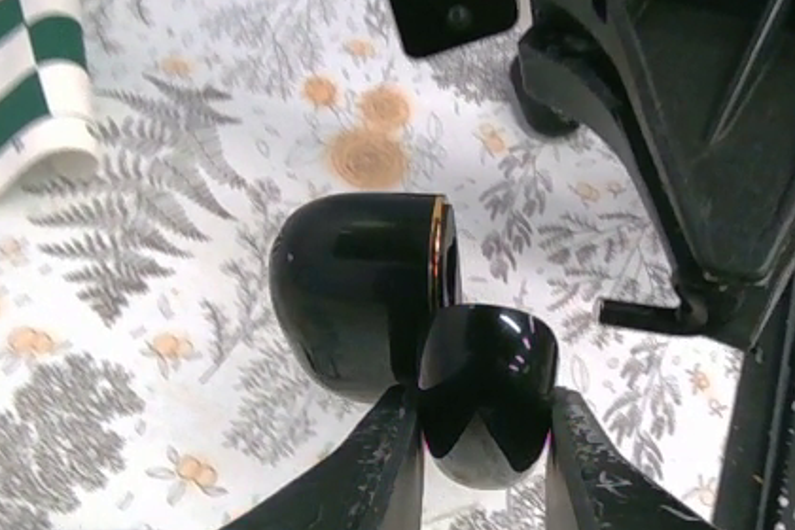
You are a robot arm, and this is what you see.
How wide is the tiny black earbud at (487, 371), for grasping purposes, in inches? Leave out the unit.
0.8
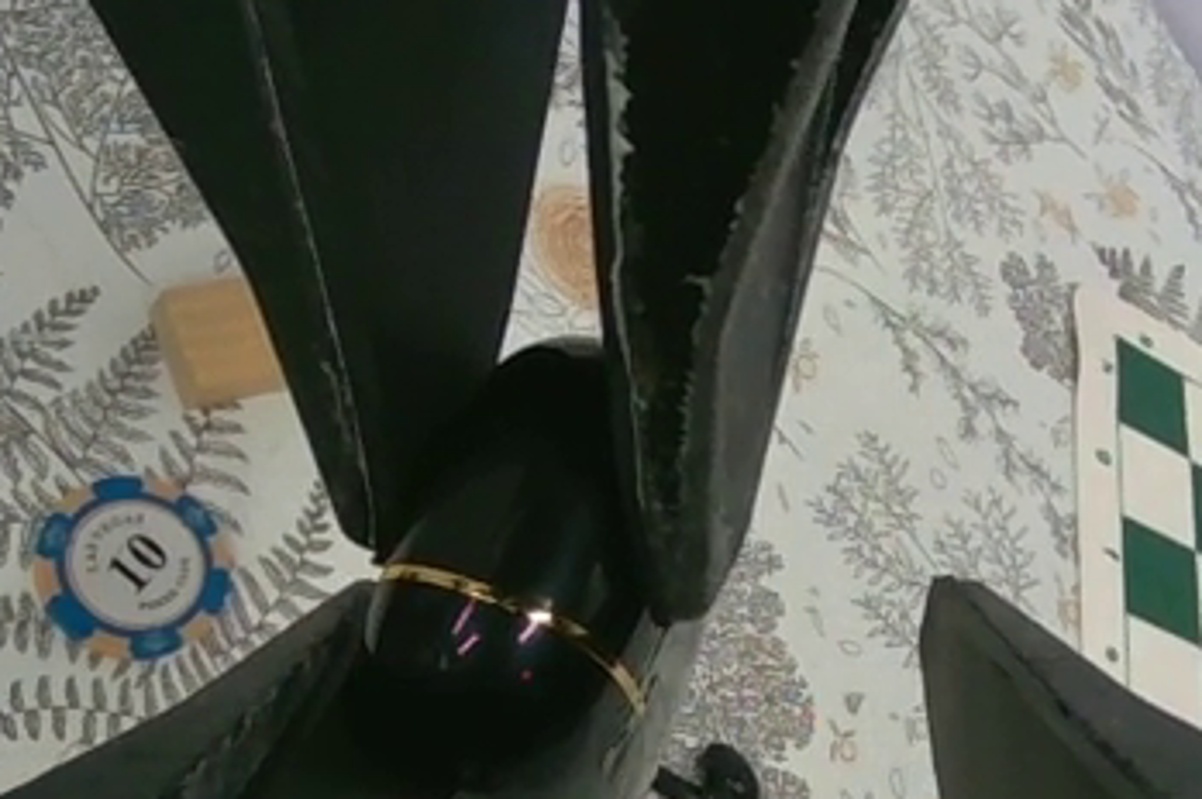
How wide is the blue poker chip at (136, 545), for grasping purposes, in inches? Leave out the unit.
1.6
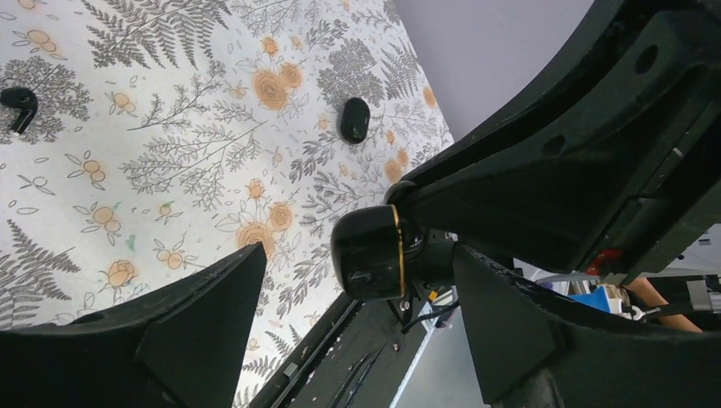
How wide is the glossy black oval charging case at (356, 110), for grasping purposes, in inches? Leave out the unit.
1.5
